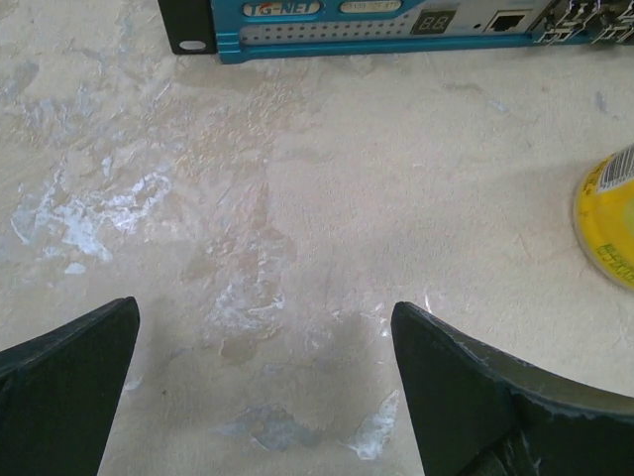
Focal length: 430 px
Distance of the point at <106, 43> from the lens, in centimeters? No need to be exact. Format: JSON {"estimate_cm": 19}
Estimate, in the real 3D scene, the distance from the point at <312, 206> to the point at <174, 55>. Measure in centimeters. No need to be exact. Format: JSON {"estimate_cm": 10}
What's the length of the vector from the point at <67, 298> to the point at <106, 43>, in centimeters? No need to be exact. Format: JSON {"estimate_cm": 12}
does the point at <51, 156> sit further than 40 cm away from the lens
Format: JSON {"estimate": false}
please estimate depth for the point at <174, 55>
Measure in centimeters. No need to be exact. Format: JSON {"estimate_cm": 19}
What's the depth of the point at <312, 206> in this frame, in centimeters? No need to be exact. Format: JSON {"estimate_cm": 19}
